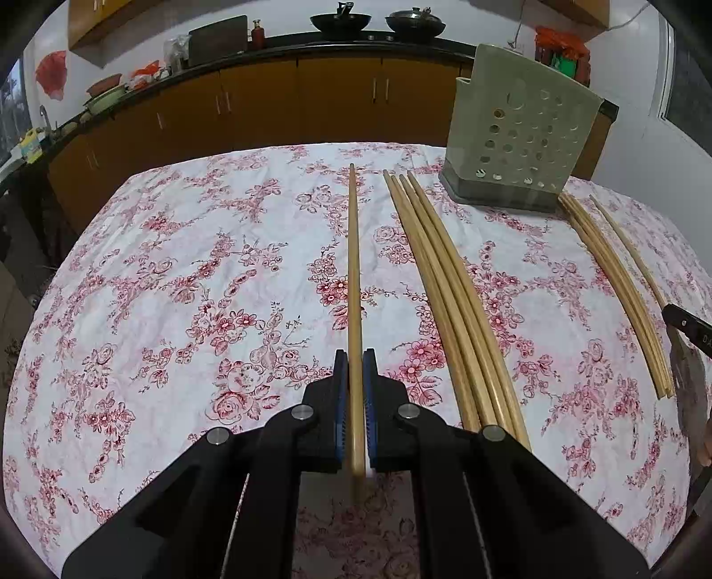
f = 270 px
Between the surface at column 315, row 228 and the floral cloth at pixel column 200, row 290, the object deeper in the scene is the surface at column 315, row 228.
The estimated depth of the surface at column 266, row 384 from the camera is 0.12 meters.
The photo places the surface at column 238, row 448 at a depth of 0.06 meters.
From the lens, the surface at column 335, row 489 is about 0.09 meters away.
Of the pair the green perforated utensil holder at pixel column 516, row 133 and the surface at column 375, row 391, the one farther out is the green perforated utensil holder at pixel column 516, row 133.
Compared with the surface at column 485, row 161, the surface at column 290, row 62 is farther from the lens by 0.71 meters.
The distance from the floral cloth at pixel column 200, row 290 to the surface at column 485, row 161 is 0.24 meters.
